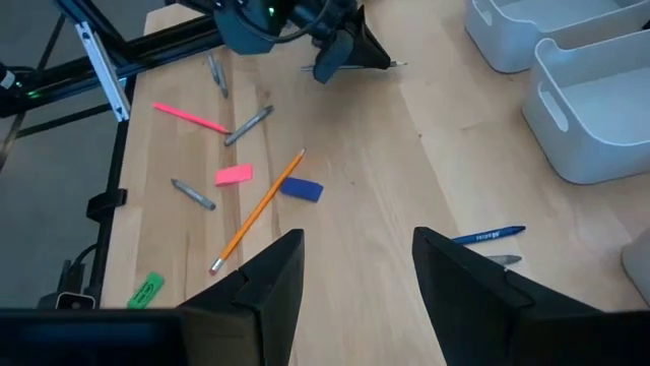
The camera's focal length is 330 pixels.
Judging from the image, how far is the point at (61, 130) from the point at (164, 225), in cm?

215.3

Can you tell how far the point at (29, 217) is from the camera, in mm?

1706

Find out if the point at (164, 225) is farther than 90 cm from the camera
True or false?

False

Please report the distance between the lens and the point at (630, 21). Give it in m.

0.370

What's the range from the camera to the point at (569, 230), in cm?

31.3

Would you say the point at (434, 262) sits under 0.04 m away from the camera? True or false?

False

